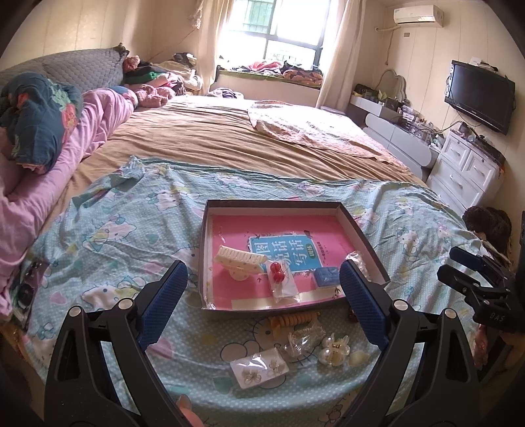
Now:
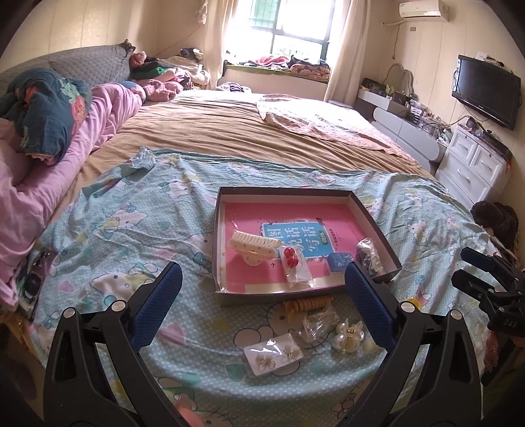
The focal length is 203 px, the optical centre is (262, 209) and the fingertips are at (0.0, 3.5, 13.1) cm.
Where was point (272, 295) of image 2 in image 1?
[258, 311]
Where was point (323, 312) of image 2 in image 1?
[309, 327]
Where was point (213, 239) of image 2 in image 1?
[200, 254]
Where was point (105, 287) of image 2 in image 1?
[96, 300]
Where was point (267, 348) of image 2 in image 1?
[253, 362]
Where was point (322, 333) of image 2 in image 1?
[307, 347]
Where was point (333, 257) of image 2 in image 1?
[320, 272]
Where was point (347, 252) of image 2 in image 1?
[335, 266]
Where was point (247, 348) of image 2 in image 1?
[234, 362]
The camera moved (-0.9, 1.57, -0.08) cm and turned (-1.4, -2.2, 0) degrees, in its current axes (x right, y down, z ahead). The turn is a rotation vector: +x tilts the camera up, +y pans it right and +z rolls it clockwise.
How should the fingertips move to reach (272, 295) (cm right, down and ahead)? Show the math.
Same point in image 1: (258, 311)
Lens distortion: too large to triangulate
Estimated depth ≈ 22.6 cm
Right of the camera ≈ 1.2 cm
Down from the camera ≈ 10.2 cm
From the fingertips = (right, down, depth) − fingertips = (1.2, 10.2, 22.6) − (0.0, 3.5, 13.1) = (1.2, 6.7, 9.5) cm
Between the fingers? no
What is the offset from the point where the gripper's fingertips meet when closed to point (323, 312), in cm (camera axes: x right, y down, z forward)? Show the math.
Same point in image 1: (309, 327)
Lens distortion: too large to triangulate
Estimated depth ≈ 23.1 cm
Right of the camera ≈ 8.0 cm
Down from the camera ≈ 13.5 cm
From the fingertips = (right, down, depth) − fingertips = (8.0, 13.5, 23.1) − (0.0, 3.5, 13.1) = (8.0, 10.0, 10.0) cm
Between the fingers? no
